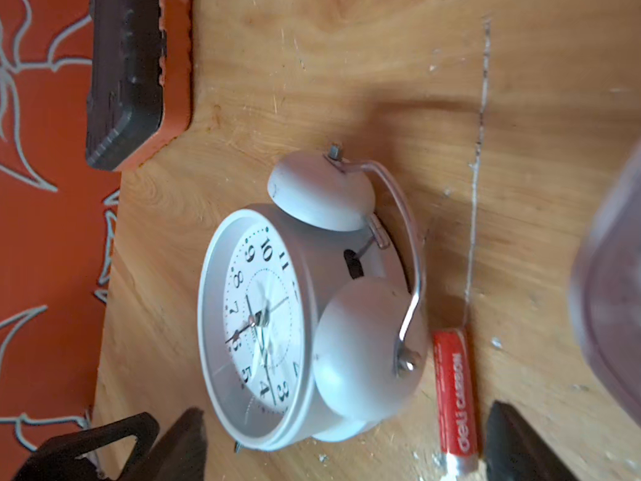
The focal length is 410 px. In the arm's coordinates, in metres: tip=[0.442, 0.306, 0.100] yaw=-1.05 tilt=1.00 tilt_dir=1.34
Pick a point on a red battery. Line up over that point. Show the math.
Red battery: pixel (451, 354)
Spot straight below the gripper: (523, 369)
Gap right in the picture ≈ -0.022 m
Gap up in the picture ≈ 0.002 m
Picture right, in the arm's axes = (cos(yaw), sin(yaw)) = (cos(-1.05), sin(-1.05)) = (0.498, -0.867)
Picture up, in the arm's axes = (-sin(yaw), cos(yaw)) = (0.867, 0.498)
Move = gap right × picture right + gap up × picture up = -0.022 × (0.498, -0.867) + 0.002 × (0.867, 0.498) = (-0.009, 0.020) m
New position = tip + move = (0.442, 0.306) + (-0.009, 0.020) = (0.433, 0.326) m
Length of the move = √((-0.009)² + 0.020²) = 0.022 m
Lined up already (within 0.02 m)? 0.022 ≥ 0.02, so no
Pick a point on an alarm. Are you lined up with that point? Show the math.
Alarm: pixel (311, 311)
Spot straight below the gripper: (523, 369)
Gap right in the picture ≈ -0.055 m
Gap up in the picture ≈ 0.018 m
Picture right, in the arm's axes = (cos(yaw), sin(yaw)) = (cos(-1.05), sin(-1.05)) = (0.498, -0.867)
Picture up, in the arm's axes = (-sin(yaw), cos(yaw)) = (0.867, 0.498)
Move = gap right × picture right + gap up × picture up = -0.055 × (0.498, -0.867) + 0.018 × (0.867, 0.498) = (-0.012, 0.057) m
New position = tip + move = (0.442, 0.306) + (-0.012, 0.057) = (0.430, 0.363) m
Length of the move = √((-0.012)² + 0.057²) = 0.058 m
Lined up (within 0.02 m)? 0.058 ≥ 0.02, so no
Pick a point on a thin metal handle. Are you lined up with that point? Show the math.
Thin metal handle: pixel (406, 359)
Spot straight below the gripper: (523, 369)
Gap right in the picture ≈ -0.025 m
Gap up in the picture ≈ 0.003 m
Picture right, in the arm's axes = (cos(yaw), sin(yaw)) = (cos(-1.05), sin(-1.05)) = (0.498, -0.867)
Picture up, in the arm's axes = (-sin(yaw), cos(yaw)) = (0.867, 0.498)
Move = gap right × picture right + gap up × picture up = -0.025 × (0.498, -0.867) + 0.003 × (0.867, 0.498) = (-0.010, 0.023) m
New position = tip + move = (0.442, 0.306) + (-0.010, 0.023) = (0.432, 0.329) m
Length of the move = √((-0.010)² + 0.023²) = 0.025 m
Lined up (within 0.02 m)? 0.025 ≥ 0.02, so no
